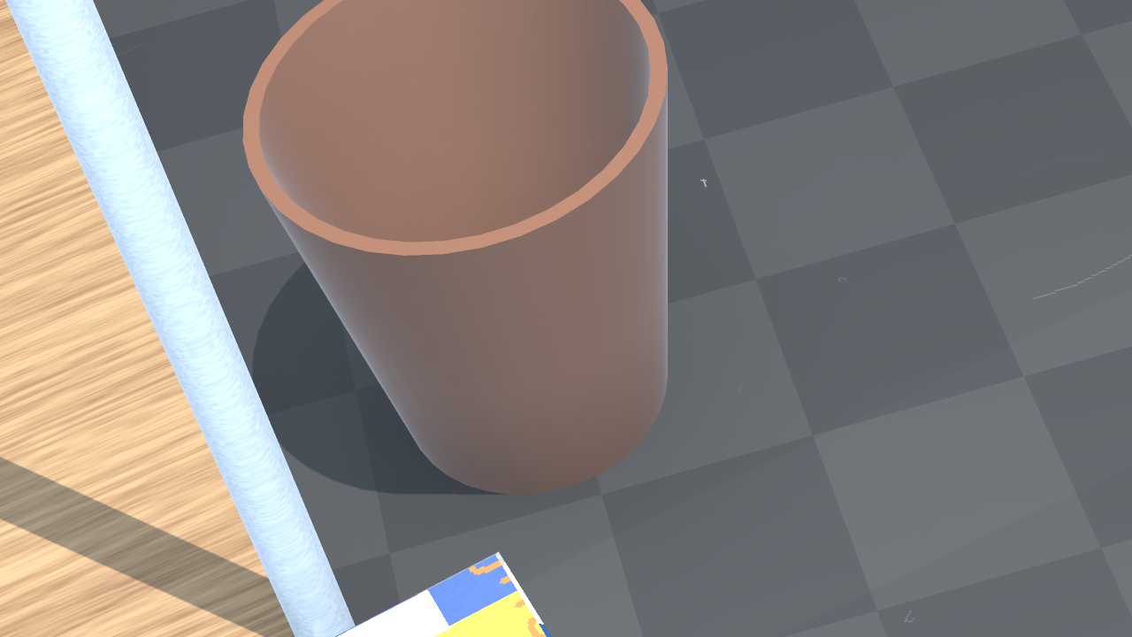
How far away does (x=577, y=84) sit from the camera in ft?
1.567

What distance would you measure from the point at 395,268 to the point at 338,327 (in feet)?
0.342

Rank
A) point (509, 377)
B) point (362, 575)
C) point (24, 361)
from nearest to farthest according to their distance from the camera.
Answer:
point (509, 377), point (362, 575), point (24, 361)

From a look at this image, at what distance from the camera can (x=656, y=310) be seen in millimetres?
470

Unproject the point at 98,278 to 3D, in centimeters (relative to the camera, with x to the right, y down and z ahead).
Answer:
(-10.1, -0.9, 53.9)

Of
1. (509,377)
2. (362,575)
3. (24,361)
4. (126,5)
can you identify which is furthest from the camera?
(126,5)

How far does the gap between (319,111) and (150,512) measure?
8.9 centimetres

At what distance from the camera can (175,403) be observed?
1.680 feet

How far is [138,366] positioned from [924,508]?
166 millimetres

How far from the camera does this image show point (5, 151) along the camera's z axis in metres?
0.570

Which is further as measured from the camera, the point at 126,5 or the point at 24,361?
the point at 126,5

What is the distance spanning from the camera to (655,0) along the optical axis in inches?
22.64

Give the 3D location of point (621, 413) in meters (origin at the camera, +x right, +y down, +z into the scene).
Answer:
(0.011, 0.018, 0.479)

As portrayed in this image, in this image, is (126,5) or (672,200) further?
(126,5)

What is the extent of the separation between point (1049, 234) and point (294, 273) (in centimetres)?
16.0

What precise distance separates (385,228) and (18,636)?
106 mm

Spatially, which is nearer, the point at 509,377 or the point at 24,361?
the point at 509,377

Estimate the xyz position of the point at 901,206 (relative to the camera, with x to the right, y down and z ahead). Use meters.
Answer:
(0.070, -0.023, 0.522)

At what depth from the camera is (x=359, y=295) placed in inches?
17.28

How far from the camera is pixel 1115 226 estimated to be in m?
0.509

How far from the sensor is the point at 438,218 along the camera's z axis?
0.502 m

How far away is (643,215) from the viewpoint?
44.2 cm

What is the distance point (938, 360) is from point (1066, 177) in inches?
2.15
